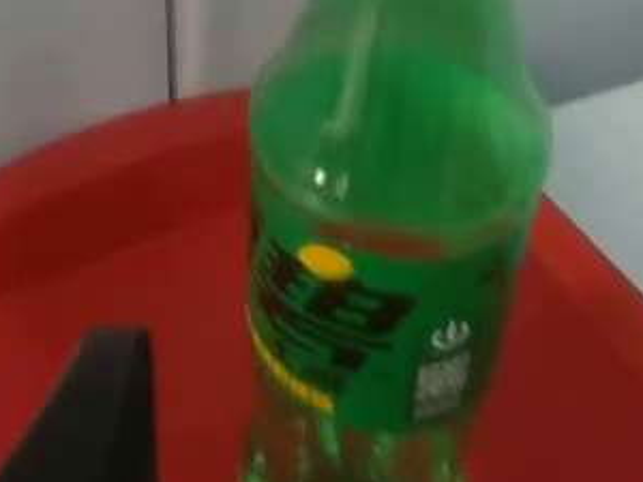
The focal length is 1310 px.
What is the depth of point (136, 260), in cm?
44.7
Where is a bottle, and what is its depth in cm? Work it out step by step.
Location: (399, 116)
Edge pixels: (252, 146), (548, 153)
Apparent span = sqrt((548 - 252)^2 + (153 - 146)^2) = 296 px
Real span: about 5.8 cm
Distance from the camera = focal length * real span / apparent span = 1310 * 5.8 / 296 = 25.7 cm
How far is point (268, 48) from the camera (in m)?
0.47
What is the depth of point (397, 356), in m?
0.27
